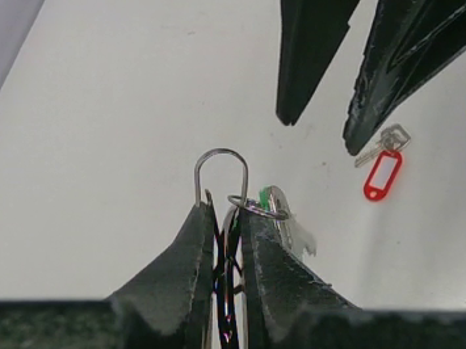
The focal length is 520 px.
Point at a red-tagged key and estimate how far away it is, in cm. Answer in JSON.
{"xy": [378, 185], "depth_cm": 43.7}
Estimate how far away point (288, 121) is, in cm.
22.5
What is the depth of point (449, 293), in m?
0.383
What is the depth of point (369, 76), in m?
0.193
